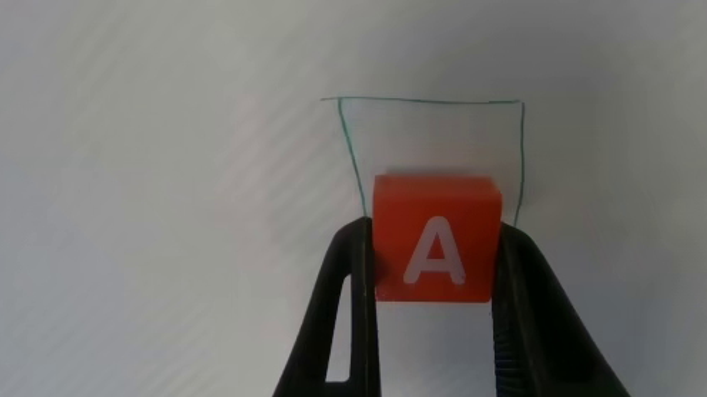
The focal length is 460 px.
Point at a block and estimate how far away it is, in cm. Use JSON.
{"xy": [435, 214], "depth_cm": 10.5}
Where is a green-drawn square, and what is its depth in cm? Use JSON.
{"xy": [426, 104], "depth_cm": 11.9}
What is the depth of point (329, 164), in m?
0.126
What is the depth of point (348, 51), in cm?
11.5
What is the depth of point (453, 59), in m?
0.115
